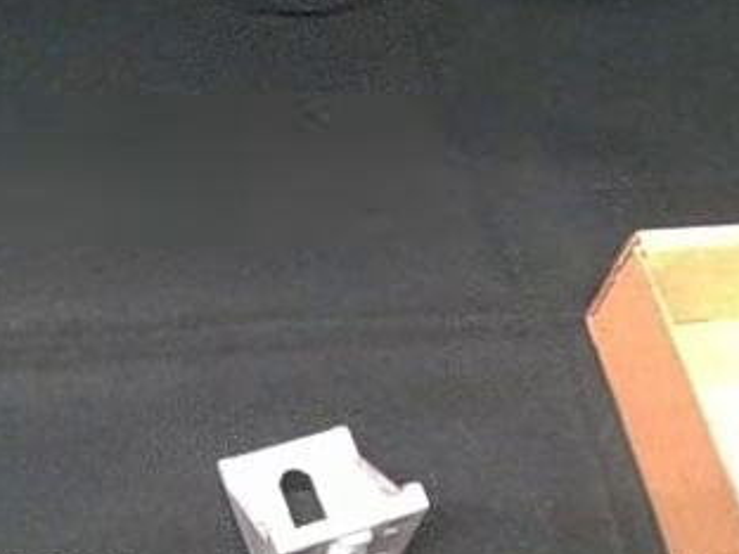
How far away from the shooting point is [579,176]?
0.324m

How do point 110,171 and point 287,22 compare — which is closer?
point 110,171

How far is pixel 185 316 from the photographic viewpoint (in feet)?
0.873

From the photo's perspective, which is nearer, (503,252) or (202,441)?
(202,441)

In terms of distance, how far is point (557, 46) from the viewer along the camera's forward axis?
1.188 ft

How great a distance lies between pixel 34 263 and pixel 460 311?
0.127 meters

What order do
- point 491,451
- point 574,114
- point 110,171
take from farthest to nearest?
point 574,114
point 110,171
point 491,451

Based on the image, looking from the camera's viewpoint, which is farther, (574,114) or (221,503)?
(574,114)

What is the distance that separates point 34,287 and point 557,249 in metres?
0.161

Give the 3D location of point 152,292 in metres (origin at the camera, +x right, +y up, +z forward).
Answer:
(-0.063, -0.005, 0.269)

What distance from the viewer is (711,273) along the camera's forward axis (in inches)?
10.67

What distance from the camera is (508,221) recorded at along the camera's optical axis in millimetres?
307

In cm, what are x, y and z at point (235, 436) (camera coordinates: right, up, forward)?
(-3.6, -4.3, 24.6)

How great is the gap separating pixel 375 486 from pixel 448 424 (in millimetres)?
38

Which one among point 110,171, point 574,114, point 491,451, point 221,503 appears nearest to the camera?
point 221,503

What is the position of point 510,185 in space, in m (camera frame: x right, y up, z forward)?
(0.046, 0.029, 0.316)

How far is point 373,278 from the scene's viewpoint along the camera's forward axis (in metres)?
0.285

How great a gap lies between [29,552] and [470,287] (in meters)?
0.148

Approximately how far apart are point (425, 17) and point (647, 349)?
16.7 cm

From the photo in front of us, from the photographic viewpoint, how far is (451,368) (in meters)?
0.270

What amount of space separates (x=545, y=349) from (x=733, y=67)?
0.161 metres

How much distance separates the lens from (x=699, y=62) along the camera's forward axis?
37.0 centimetres

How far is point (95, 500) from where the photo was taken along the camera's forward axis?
0.229 metres
